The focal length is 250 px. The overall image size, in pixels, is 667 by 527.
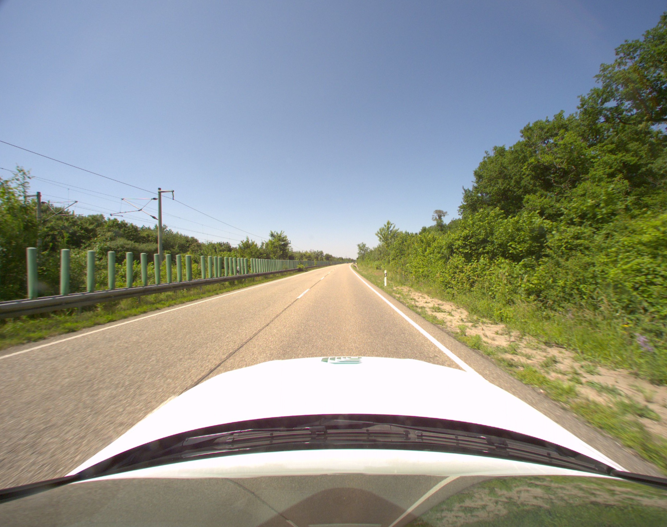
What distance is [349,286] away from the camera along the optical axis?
1630 cm

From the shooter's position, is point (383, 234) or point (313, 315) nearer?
point (313, 315)

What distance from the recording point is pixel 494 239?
9429mm

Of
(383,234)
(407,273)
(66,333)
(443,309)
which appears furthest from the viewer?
(383,234)

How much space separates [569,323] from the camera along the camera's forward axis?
4922mm

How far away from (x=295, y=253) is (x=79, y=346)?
4839 cm

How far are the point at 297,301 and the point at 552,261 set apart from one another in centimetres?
802

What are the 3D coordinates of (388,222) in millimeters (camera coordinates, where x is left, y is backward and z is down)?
(-6347, -31623, -4883)

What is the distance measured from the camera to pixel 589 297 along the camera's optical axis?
5.46 m

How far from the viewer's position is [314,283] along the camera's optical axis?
18.2m

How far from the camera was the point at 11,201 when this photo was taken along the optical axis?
7929 millimetres

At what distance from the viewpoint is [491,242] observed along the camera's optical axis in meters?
10.2

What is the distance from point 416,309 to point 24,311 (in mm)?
9859

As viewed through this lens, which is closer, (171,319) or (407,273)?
(171,319)

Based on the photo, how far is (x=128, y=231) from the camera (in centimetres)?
4661

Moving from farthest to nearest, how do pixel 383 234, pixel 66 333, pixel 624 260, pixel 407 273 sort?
pixel 383 234
pixel 407 273
pixel 66 333
pixel 624 260

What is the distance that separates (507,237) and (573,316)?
4.55 m

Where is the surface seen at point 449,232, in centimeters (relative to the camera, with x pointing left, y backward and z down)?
(-782, -1750, -206)

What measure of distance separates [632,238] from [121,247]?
177 feet

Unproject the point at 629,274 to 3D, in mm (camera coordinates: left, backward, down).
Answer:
(-5552, -4764, 237)

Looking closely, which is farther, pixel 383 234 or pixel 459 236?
pixel 383 234

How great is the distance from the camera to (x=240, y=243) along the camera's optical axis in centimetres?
3120

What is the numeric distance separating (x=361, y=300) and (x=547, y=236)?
6.19 meters
